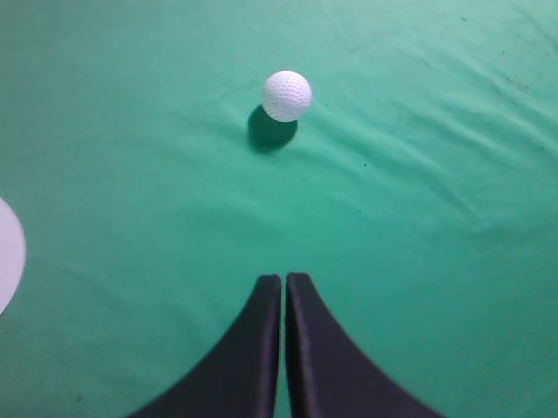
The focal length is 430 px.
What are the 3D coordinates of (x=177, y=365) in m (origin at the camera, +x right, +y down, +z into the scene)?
(-0.066, 0.111, 0.280)

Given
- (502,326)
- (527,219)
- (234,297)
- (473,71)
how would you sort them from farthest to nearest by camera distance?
(473,71) > (527,219) > (502,326) > (234,297)

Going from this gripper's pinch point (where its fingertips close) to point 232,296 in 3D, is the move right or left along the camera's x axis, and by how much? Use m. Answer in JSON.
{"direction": "left", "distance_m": 0.035}

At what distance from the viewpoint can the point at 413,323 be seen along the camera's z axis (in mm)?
314

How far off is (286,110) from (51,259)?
0.20 m

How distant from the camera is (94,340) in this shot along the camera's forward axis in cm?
27.8

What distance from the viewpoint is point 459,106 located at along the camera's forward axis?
0.40 m

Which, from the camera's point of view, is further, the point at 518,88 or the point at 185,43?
the point at 518,88

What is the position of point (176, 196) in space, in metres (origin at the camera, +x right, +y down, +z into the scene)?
(-0.077, 0.002, 0.322)

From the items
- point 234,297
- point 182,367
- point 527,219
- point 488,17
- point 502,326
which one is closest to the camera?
point 182,367

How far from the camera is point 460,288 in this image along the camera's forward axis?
33.0 centimetres

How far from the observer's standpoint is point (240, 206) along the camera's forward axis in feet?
1.07

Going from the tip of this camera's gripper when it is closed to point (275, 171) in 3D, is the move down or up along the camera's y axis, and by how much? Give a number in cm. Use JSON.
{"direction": "up", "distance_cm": 5.0}

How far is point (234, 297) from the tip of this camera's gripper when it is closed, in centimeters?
18.8

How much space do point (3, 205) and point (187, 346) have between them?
0.16 meters

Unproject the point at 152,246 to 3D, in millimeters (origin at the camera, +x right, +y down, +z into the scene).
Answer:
(-91, 37, 306)

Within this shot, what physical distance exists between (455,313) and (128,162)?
0.888 feet

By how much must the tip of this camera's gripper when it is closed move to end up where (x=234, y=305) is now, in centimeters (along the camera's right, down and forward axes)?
(-3.3, 4.6, 17.9)

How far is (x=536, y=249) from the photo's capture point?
354 mm

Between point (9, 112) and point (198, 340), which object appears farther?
point (9, 112)

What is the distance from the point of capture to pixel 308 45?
15.66 inches

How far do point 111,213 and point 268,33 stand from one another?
21.5cm

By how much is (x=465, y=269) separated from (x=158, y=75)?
0.962 ft

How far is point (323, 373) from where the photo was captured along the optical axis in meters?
0.07

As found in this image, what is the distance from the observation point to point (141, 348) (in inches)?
11.04

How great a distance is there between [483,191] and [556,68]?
0.585 feet

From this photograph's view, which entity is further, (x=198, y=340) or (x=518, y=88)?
(x=518, y=88)
